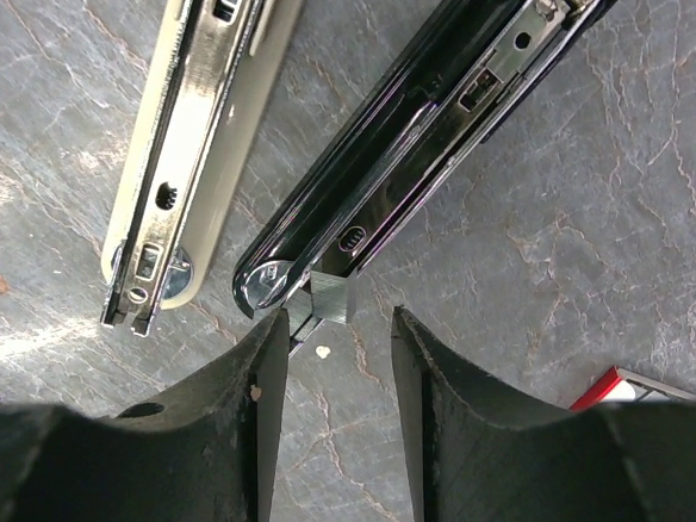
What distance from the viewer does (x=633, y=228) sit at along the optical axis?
181 millimetres

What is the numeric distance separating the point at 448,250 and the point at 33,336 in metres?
0.174

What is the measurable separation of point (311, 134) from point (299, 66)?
0.84 inches

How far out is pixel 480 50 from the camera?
117 mm

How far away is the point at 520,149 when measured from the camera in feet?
0.528

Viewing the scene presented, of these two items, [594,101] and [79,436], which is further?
[594,101]

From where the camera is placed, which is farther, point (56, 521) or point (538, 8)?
point (538, 8)

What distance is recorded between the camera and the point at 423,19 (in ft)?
0.450

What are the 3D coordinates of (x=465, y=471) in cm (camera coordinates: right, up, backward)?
(1.6, -2.9, -6.4)

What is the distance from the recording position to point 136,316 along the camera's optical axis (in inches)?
5.86

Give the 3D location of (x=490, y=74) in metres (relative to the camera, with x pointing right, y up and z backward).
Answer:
(0.037, 0.049, -0.121)

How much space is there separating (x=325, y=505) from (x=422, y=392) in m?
0.216

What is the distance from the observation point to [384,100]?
13.6 centimetres

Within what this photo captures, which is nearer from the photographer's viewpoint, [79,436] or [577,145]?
[79,436]

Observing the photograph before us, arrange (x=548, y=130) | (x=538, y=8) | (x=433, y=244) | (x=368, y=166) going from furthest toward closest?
1. (x=433, y=244)
2. (x=548, y=130)
3. (x=368, y=166)
4. (x=538, y=8)

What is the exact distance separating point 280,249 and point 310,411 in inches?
4.17

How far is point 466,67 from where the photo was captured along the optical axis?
0.120m

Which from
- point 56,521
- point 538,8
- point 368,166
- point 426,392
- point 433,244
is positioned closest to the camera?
point 56,521

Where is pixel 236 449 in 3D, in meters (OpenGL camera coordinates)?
(-0.019, -0.032, -0.077)

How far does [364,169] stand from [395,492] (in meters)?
0.210

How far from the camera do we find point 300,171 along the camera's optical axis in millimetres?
160

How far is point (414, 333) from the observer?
0.390 feet

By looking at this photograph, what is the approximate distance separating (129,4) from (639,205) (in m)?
0.186
